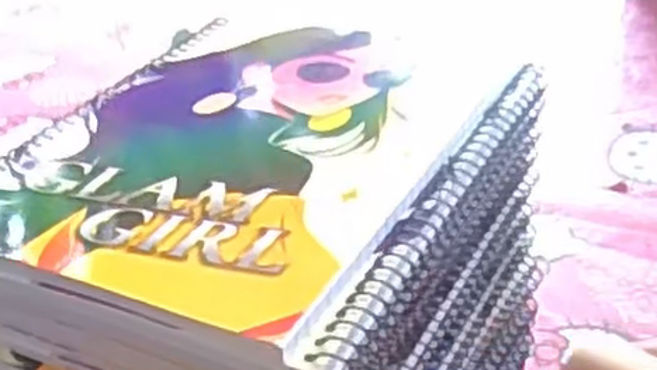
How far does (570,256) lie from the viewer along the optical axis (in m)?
0.648

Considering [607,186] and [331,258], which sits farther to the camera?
[607,186]

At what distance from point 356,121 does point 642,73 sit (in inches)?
23.29

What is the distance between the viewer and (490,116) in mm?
353

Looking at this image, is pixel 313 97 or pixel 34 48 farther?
pixel 34 48

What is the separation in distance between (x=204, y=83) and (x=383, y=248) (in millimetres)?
137

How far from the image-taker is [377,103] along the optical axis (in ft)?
1.187

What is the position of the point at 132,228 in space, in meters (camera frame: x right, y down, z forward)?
(-0.062, 0.014, 0.299)

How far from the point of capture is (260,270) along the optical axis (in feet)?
0.911

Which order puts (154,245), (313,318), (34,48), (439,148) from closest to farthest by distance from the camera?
(313,318)
(154,245)
(439,148)
(34,48)

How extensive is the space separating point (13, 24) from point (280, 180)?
2.994 ft

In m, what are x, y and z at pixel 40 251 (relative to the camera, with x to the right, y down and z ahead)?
(-0.090, 0.021, 0.291)

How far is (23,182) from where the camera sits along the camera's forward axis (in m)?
0.331

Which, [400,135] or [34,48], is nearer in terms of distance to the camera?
[400,135]

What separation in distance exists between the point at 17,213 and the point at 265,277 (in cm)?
9.6

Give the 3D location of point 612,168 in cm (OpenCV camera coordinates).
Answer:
(21.7, -1.2, 74.9)

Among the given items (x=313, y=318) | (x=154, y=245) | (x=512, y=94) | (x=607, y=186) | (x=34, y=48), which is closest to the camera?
(x=313, y=318)

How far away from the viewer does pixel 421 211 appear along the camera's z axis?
0.999 feet

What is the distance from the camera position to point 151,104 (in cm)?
37.7

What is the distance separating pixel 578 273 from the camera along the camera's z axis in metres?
0.636

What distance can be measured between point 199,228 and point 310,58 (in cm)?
12.6

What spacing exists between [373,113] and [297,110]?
0.030m

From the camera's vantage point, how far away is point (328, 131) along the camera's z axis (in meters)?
0.348
